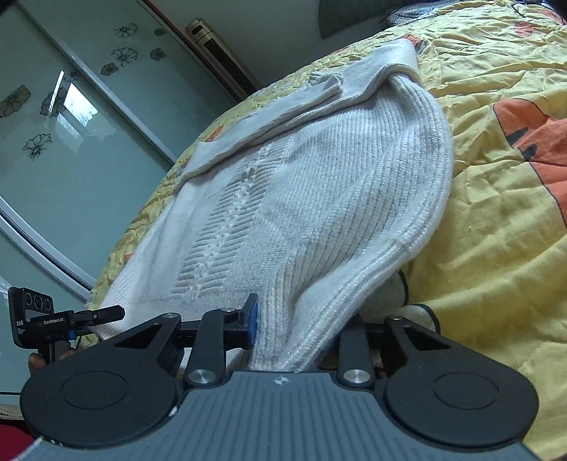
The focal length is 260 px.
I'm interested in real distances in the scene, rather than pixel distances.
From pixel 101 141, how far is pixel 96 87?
29.1 centimetres

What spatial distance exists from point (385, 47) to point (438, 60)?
86 mm

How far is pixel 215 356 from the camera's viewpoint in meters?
0.066

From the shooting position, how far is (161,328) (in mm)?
79

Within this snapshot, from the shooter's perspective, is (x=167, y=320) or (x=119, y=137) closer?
(x=167, y=320)

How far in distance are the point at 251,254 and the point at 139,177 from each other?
1.070 metres

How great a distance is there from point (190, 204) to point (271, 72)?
140.7 cm

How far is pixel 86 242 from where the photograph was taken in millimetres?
821

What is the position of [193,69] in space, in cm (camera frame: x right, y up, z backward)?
(-54.9, 107.1, -137.4)

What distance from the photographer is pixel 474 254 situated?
0.111 meters

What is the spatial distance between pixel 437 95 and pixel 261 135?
10.34 inches

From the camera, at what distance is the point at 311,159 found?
26.5cm

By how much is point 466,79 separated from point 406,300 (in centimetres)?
24.7

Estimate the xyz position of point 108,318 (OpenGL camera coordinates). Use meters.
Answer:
(-0.194, -0.092, -0.245)

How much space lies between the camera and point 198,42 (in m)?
1.154

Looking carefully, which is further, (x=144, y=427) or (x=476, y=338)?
(x=476, y=338)

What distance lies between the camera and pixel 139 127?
1.020 meters

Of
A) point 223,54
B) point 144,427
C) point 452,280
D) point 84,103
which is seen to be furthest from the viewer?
point 223,54

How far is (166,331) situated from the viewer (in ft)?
0.254

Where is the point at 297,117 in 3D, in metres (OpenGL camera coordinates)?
(0.026, 0.170, -0.347)

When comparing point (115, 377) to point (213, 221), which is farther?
point (213, 221)

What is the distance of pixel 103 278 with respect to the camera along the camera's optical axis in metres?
0.529

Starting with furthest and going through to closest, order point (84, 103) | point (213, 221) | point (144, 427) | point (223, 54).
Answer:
point (223, 54) → point (84, 103) → point (213, 221) → point (144, 427)
